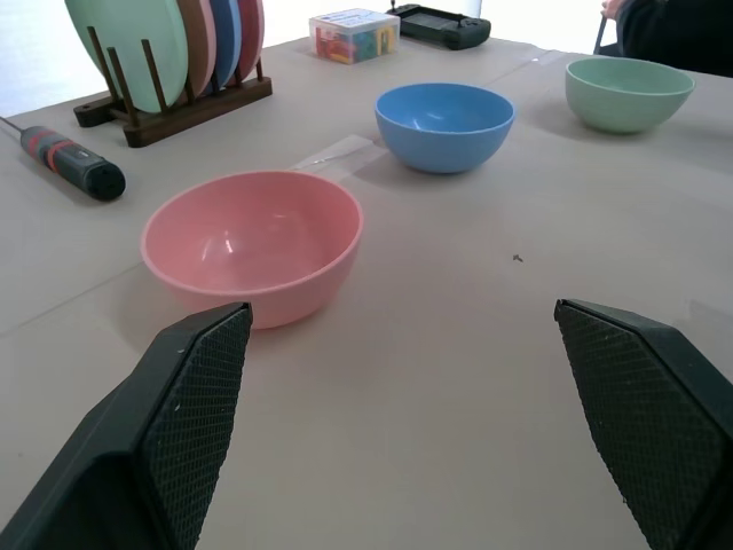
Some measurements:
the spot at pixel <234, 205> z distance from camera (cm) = 33.7
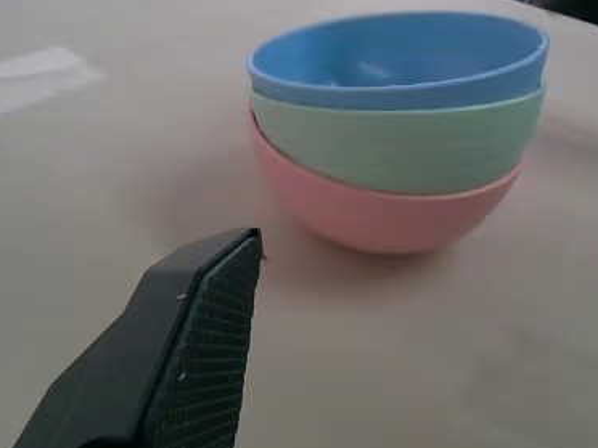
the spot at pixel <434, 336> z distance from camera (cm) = 25.8
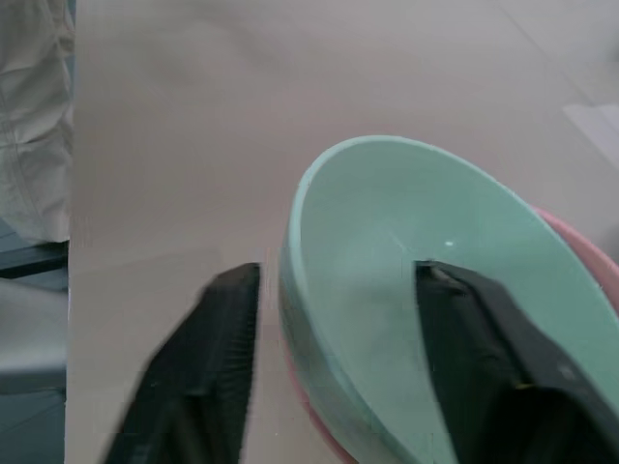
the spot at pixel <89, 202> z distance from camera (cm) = 20.1
